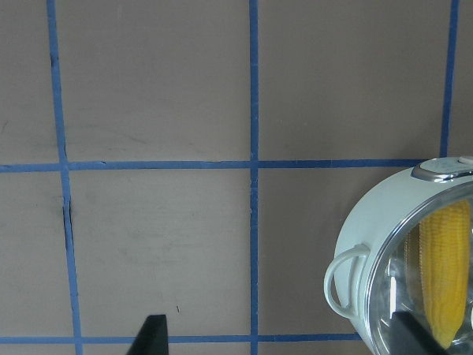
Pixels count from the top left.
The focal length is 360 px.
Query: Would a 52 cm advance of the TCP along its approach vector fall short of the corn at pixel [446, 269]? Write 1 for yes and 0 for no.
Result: 0
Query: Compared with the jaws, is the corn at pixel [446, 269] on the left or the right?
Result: Right, that's it.
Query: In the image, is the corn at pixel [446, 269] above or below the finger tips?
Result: The corn at pixel [446, 269] appears above the finger tips in the image.
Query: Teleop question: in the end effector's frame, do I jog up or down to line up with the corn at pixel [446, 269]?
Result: It's down in the gripper's frame.
